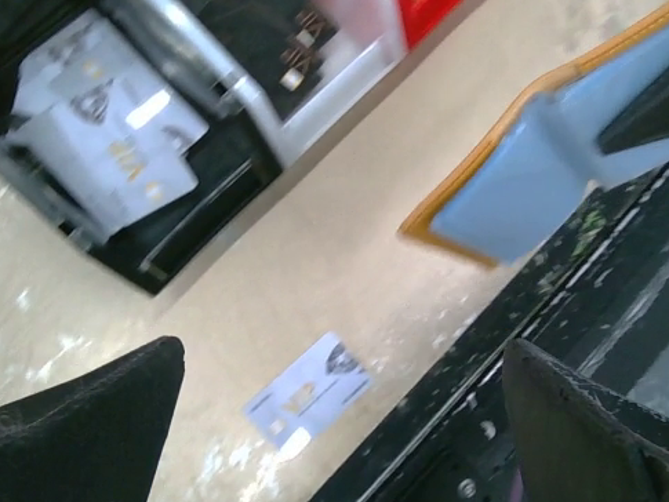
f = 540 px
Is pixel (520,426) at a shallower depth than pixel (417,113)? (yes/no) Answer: yes
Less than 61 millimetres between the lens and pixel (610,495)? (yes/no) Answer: no
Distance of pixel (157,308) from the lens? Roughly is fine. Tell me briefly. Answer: Roughly 376 millimetres.
